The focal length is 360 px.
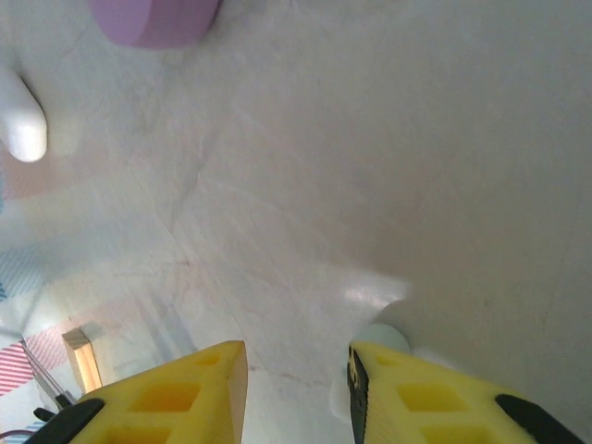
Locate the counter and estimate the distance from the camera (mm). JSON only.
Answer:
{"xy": [388, 166], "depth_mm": 86}

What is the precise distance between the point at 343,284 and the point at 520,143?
58 millimetres

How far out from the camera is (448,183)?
0.257 feet

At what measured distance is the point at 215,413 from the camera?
62 mm

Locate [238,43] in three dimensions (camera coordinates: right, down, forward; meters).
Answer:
(-0.016, -0.052, 0.105)

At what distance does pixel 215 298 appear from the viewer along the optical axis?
0.16m

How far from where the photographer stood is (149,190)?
6.58 inches

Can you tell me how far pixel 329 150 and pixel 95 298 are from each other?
254 millimetres

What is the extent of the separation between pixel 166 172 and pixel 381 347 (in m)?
0.11

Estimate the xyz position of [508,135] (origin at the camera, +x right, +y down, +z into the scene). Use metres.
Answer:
(0.041, -0.017, 0.068)

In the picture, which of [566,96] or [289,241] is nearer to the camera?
[566,96]

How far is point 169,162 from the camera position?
0.487 ft

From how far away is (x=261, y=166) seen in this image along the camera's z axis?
0.11 metres

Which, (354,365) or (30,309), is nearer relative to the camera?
(354,365)

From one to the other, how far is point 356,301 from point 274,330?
0.04 m

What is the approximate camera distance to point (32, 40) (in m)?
0.20

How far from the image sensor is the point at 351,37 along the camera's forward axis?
8.2 centimetres

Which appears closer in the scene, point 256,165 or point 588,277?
point 588,277
